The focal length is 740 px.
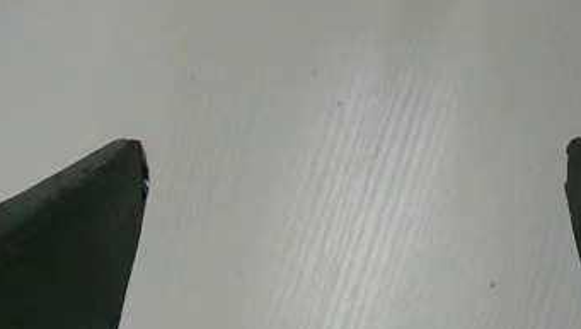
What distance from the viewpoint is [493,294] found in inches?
12.61

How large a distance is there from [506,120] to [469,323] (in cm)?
9.0

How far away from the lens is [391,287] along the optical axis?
0.342 metres

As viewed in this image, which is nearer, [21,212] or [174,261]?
[21,212]

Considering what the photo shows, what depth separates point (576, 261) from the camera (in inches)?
11.95

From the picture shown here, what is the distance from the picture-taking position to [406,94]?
33.6cm

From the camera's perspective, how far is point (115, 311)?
0.140 meters

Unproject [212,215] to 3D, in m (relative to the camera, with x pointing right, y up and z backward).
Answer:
(-0.038, -0.025, -0.385)

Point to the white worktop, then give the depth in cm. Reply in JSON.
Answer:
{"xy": [460, 84], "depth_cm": 32.4}

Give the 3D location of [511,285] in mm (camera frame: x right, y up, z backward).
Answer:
(95, -51, -317)

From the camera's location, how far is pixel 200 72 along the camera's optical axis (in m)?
0.387

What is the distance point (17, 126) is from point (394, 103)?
23.2 centimetres

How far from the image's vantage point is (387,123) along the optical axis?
13.41 inches

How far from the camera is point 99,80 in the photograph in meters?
0.418

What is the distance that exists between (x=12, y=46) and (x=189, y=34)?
4.91 inches

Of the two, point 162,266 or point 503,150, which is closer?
point 503,150

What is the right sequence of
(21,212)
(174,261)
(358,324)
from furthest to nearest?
(174,261), (358,324), (21,212)
